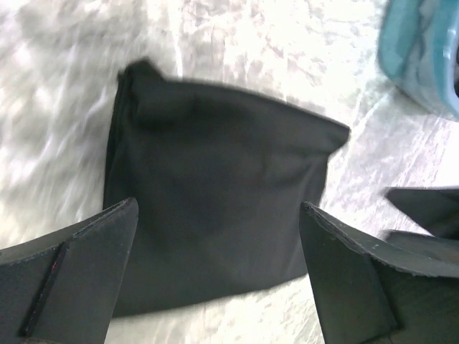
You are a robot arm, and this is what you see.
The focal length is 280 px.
1. Tell me the gap between the fingertips and the black cloth seen at (x=219, y=164).
Approx. 8.3 centimetres
